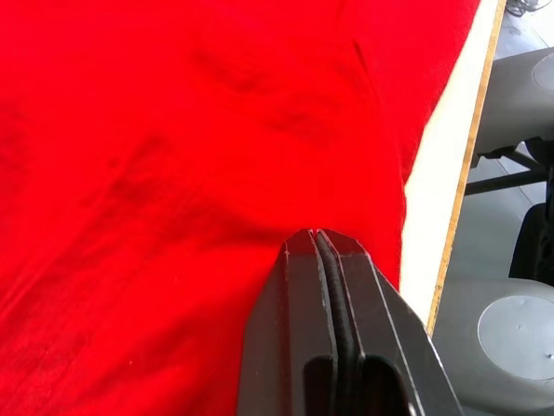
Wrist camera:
I want the one farther from the camera, the spot at x=317, y=75 or the t-shirt at pixel x=164, y=175.
=> the spot at x=317, y=75
Estimate how far the t-shirt at pixel x=164, y=175 lies from the spot at x=311, y=241 in the physical scene. In meters, please.
=> roughly 0.043 meters
The spot at x=196, y=70 is how far from the spot at x=314, y=273? In meters, please.
=> roughly 0.077 meters
Which one's nearer, the spot at x=50, y=140 or the spot at x=314, y=273?
=> the spot at x=314, y=273
